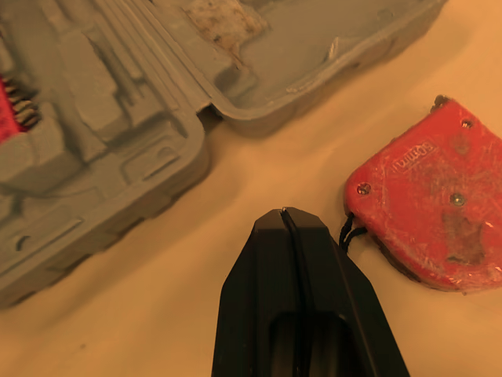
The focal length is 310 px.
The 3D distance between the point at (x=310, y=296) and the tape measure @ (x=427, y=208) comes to 2.8 in.
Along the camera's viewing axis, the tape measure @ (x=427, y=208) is 4.2 in out.
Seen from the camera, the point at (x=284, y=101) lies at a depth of 4.9 in.
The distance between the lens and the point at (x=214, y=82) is 5.4 in.
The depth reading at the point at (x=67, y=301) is 4.9 in.
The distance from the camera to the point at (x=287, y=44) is 6.4 in.
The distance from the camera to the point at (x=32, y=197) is 5.4 in.
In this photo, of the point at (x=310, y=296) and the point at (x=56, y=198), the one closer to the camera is the point at (x=310, y=296).
